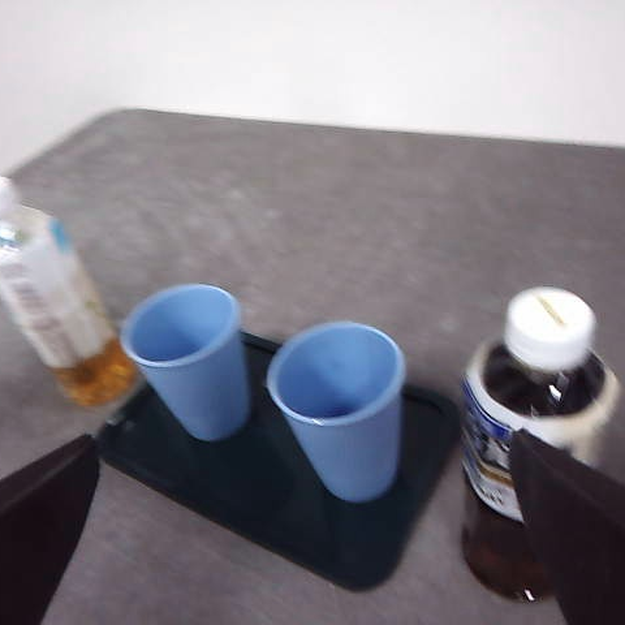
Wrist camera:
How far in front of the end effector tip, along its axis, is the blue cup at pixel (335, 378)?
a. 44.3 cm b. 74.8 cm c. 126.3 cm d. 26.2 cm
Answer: d.
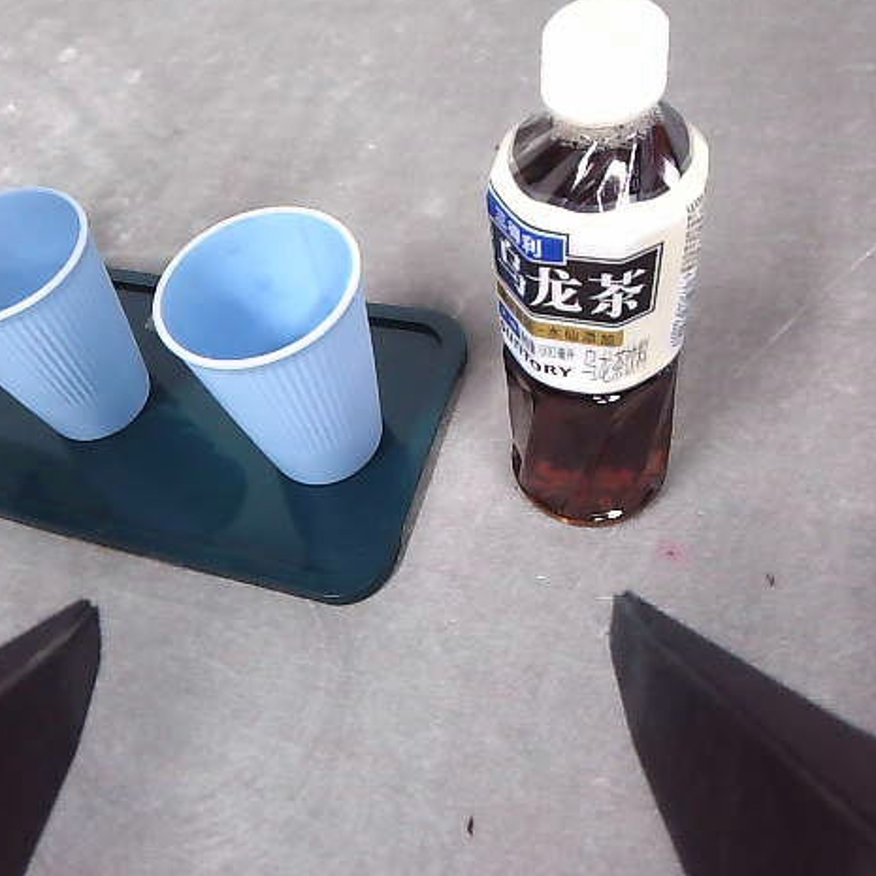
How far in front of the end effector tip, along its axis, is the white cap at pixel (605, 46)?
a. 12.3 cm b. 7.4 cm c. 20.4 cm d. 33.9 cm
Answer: a.
